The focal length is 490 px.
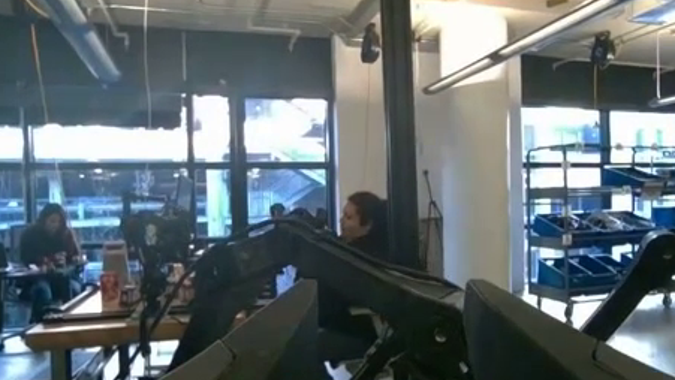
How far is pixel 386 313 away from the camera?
439 millimetres

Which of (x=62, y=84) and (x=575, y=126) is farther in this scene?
(x=575, y=126)

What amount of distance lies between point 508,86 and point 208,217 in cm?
310.2

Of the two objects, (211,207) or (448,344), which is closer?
(448,344)

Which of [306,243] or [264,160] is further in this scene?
[264,160]

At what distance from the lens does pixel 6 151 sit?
411.0 centimetres

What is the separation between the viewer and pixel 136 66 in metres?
4.423

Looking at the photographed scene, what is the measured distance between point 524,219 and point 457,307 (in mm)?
4779

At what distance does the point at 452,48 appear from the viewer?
14.871 feet

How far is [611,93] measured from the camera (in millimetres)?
5394

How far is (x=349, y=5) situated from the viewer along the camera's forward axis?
4.245 m

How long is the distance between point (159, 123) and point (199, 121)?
1.147 ft

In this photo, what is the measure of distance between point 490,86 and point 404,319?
4.691 meters

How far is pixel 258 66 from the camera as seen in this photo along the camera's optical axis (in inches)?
186.01

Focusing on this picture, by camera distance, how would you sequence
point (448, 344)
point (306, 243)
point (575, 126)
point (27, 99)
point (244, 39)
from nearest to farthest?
point (448, 344) < point (306, 243) < point (27, 99) < point (244, 39) < point (575, 126)

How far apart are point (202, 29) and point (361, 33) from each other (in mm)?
1478

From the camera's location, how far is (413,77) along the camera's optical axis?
70.7cm

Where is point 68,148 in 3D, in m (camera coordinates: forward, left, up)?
(4.240, 2.307, 0.349)

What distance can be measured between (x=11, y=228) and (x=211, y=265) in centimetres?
434.1

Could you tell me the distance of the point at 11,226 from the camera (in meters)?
4.034

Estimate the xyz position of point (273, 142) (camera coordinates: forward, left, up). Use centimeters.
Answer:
(473.0, 61.4, 44.9)

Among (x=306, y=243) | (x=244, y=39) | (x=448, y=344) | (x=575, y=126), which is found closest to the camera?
(x=448, y=344)

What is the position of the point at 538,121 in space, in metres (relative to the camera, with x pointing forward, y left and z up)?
(5.176, -2.164, 0.731)
